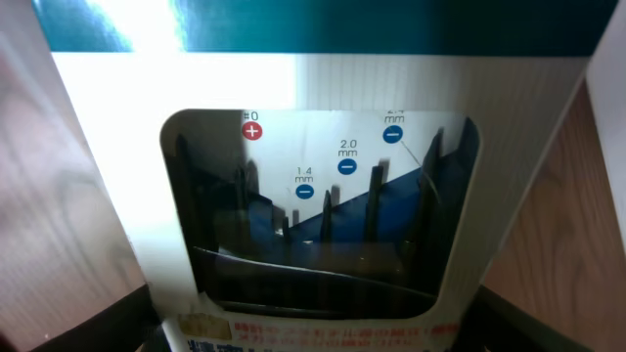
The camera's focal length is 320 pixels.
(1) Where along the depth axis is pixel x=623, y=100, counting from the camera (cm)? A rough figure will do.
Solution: The depth is 35cm.
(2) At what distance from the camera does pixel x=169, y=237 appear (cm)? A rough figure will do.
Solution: 6cm.
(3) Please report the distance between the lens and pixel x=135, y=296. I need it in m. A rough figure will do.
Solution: About 0.07m.
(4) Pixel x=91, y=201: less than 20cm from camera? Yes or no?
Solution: no
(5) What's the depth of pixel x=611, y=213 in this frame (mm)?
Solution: 436mm from the camera.
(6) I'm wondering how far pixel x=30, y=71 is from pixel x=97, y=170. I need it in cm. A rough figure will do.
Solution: Best guess: 11cm.
